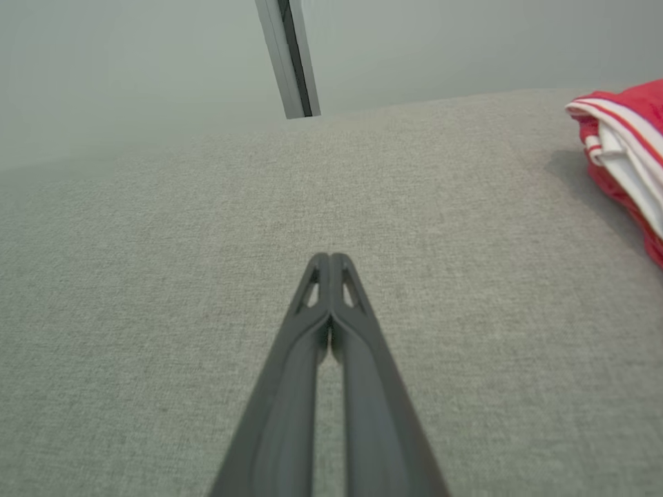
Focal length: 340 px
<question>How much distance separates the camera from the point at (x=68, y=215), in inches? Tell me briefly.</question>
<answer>Looks like 11.4 inches.</answer>
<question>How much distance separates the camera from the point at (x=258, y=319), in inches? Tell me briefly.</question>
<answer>Looks like 6.7 inches.</answer>
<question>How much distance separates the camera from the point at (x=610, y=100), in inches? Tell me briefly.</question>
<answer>Looks like 7.1 inches.</answer>
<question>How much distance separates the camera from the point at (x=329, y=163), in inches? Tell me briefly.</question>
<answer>Looks like 10.8 inches.</answer>
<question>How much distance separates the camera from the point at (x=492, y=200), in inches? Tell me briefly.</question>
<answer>Looks like 8.1 inches.</answer>
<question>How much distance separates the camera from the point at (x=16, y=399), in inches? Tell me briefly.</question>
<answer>Looks like 6.2 inches.</answer>
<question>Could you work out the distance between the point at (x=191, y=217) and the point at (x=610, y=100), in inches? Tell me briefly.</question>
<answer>Around 10.7 inches, point to point.</answer>
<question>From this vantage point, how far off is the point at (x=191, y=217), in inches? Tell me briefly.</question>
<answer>Estimated at 9.7 inches.</answer>
